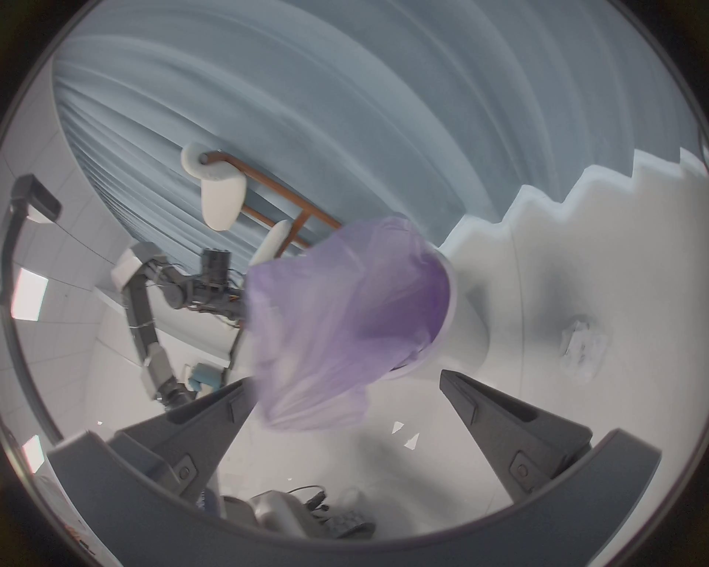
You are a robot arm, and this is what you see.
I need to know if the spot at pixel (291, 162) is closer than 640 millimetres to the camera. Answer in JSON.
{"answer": true}

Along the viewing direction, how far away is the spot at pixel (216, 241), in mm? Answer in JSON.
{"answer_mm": 1022}

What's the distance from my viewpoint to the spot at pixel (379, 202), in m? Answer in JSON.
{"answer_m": 0.591}

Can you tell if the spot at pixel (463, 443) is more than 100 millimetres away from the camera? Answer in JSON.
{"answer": true}

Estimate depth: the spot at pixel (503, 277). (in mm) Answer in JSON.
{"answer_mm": 368}

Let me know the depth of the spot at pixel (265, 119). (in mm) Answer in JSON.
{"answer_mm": 387}

